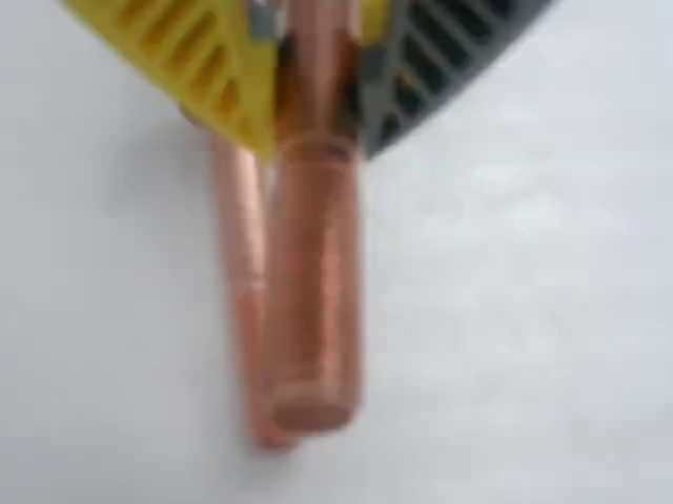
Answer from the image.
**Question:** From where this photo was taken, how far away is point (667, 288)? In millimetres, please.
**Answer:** About 200 millimetres

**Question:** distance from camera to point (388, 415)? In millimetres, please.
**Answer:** About 221 millimetres

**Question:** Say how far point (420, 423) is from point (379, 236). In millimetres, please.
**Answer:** About 94 millimetres

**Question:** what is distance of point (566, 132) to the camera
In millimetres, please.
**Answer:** About 179 millimetres

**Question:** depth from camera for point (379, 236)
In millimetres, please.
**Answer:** About 194 millimetres

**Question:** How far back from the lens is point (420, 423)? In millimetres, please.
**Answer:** About 222 millimetres

